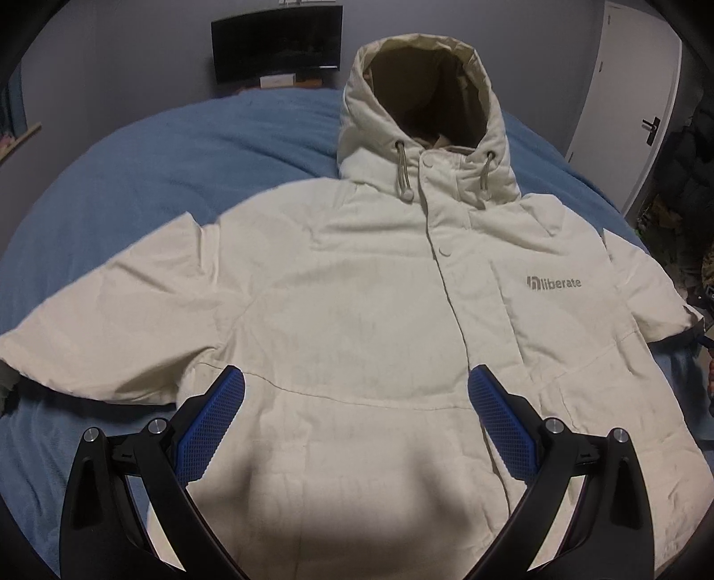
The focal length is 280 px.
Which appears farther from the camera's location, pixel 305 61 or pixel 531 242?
pixel 305 61

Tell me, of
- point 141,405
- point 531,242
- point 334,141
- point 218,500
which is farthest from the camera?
point 334,141

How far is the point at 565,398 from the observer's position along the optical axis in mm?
178

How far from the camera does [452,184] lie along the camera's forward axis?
312 mm

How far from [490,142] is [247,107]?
2.038 feet

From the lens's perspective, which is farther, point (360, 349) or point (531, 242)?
point (531, 242)

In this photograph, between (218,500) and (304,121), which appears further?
(304,121)

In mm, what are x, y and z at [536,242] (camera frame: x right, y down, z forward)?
(231, -64, 298)

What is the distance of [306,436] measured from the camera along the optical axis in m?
0.166

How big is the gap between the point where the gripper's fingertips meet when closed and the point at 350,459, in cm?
7.8

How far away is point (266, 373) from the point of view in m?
0.190

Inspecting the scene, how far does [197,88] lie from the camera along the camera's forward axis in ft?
3.771

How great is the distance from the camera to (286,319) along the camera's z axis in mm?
222

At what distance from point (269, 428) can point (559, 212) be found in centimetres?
45.9

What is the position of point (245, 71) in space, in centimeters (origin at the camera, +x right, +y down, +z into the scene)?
(-64.6, -126.4, 108.9)

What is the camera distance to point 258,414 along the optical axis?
0.167m

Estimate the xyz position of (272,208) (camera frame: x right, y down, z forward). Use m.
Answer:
(-0.099, -0.097, 0.298)

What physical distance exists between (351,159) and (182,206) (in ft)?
0.812

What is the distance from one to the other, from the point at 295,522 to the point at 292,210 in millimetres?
293

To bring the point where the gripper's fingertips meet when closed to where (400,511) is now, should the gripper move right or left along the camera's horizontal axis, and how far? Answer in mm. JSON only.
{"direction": "right", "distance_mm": 26}

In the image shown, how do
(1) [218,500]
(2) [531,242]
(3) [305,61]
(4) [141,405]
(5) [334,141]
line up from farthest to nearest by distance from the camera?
(3) [305,61], (5) [334,141], (2) [531,242], (4) [141,405], (1) [218,500]

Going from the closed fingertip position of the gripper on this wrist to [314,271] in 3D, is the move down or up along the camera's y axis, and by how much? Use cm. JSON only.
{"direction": "up", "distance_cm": 5.4}

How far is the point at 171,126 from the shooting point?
0.524m

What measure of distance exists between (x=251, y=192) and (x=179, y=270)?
0.165 metres

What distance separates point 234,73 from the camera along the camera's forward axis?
1.081 m

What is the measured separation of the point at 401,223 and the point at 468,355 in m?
0.160

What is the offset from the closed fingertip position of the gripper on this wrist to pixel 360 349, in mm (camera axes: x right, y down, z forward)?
(2, 11, 86)
